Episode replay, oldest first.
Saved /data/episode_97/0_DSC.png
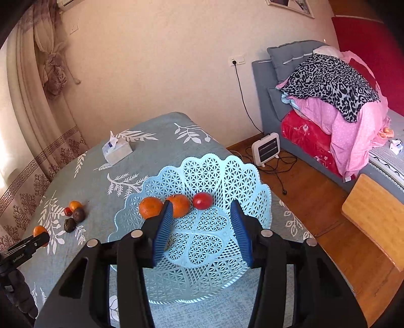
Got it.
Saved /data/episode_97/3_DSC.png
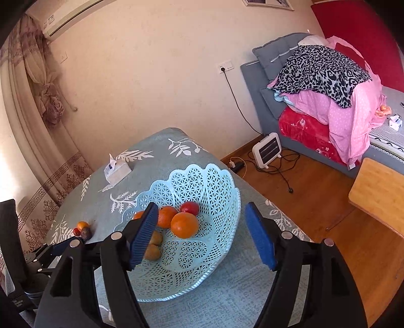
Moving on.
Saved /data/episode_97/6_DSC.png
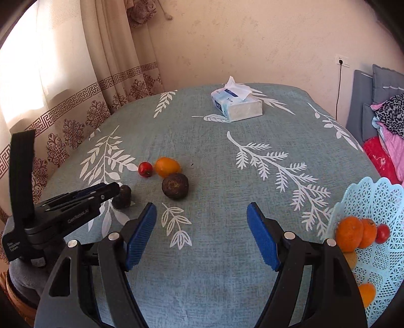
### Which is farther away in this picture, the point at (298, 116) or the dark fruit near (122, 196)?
the point at (298, 116)

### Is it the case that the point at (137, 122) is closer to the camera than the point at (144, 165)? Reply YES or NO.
NO

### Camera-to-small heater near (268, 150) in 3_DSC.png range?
131.2 cm

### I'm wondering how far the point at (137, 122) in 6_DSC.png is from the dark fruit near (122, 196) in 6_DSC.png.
31.3 cm

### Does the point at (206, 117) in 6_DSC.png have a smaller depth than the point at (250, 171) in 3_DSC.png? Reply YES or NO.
YES

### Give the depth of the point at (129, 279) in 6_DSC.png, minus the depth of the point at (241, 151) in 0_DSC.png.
-150.5 cm

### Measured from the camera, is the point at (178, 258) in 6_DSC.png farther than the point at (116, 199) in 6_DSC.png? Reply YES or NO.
NO

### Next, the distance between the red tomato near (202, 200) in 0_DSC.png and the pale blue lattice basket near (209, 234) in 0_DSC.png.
5.2 cm

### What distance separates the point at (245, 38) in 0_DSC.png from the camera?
112.4 cm

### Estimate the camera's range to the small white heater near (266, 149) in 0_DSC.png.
131.5 cm

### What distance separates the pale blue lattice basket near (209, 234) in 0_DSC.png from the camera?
19.1 cm

